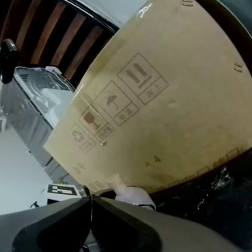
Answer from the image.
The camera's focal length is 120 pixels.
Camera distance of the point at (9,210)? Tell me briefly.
The camera depth at the point at (9,210) is 43.9 inches.
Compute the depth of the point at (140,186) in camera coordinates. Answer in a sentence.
From the lens, the point at (140,186) is about 11.1 inches away.
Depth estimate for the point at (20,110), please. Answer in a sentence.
The point at (20,110) appears at a camera distance of 28.3 inches.
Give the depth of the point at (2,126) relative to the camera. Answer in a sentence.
The camera sees the point at (2,126) at a depth of 62.6 inches.
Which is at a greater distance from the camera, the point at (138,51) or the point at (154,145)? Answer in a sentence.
Of the pair the point at (138,51) and the point at (154,145), the one farther out is the point at (154,145).
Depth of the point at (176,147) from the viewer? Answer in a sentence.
The distance from the camera to the point at (176,147) is 8.9 inches.
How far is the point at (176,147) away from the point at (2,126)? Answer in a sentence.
The direct distance between the point at (176,147) and the point at (2,126) works out to 111.5 inches.
